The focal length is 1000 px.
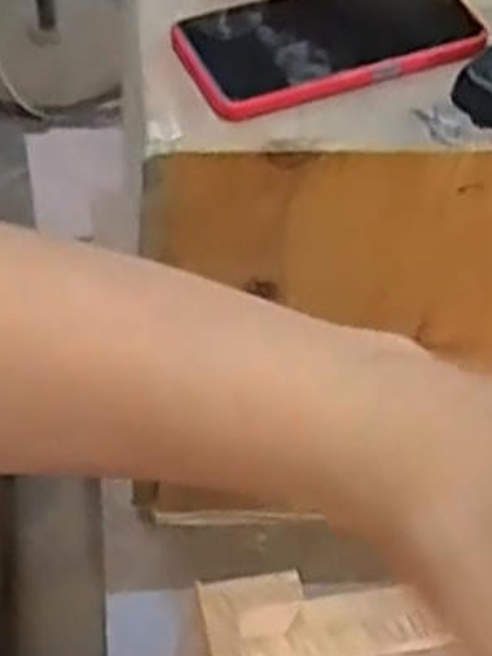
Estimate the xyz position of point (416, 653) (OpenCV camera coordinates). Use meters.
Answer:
(0.051, 0.098, 0.294)

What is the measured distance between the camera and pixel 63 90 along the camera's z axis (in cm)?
209.5

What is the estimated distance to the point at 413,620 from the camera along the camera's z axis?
296mm

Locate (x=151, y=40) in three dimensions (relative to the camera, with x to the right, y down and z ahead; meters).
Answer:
(-0.053, -0.155, 0.571)

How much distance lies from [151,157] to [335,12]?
0.561 feet

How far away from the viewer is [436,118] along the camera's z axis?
54.8 cm

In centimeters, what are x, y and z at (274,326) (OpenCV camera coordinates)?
(0.7, 0.0, 26.7)

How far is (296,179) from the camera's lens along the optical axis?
0.529 metres

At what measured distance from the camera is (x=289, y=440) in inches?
9.76

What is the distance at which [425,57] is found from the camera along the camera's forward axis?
0.571 m

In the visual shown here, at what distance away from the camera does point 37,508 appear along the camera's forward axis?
1.378 m

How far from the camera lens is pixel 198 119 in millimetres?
554

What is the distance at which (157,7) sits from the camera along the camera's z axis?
0.581m
